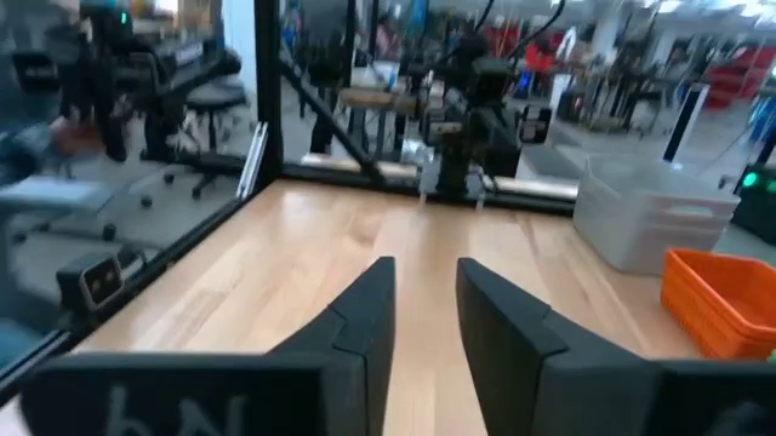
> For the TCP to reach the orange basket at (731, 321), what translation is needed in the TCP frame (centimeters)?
right: 33.3 cm / down: 17.7 cm / forward: 23.2 cm
